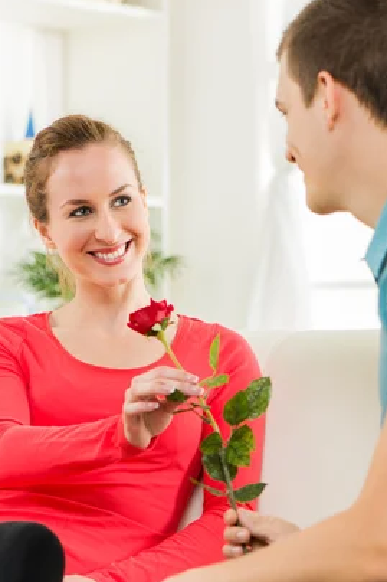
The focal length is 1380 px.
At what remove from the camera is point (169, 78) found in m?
5.07

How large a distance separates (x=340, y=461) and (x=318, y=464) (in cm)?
4

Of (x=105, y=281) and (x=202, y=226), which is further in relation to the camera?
(x=202, y=226)

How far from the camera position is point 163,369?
1865 millimetres

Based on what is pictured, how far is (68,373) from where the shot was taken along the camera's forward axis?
91.9 inches

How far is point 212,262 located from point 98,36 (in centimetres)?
94

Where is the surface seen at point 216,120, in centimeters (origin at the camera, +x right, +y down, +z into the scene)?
(8, -61, 494)

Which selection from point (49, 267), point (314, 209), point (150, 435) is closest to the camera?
point (314, 209)

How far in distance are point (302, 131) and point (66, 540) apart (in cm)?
87

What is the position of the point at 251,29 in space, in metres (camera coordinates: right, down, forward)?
(0.20, -0.88, 4.71)

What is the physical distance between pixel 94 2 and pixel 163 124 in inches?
19.1

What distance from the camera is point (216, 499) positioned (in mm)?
2226

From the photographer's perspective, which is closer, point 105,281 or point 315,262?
point 105,281

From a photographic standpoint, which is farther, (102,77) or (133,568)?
(102,77)

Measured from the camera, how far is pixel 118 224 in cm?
238

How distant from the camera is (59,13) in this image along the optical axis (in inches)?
192

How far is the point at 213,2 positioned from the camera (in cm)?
495

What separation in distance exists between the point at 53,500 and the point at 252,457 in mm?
326

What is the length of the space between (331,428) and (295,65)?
0.83 meters

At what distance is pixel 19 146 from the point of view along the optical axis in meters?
4.79

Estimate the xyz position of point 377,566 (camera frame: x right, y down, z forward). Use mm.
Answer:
(182, 273, 1357)

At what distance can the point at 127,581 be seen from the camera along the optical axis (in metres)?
2.08

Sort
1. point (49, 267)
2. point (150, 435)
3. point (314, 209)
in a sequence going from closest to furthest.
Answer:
point (314, 209)
point (150, 435)
point (49, 267)
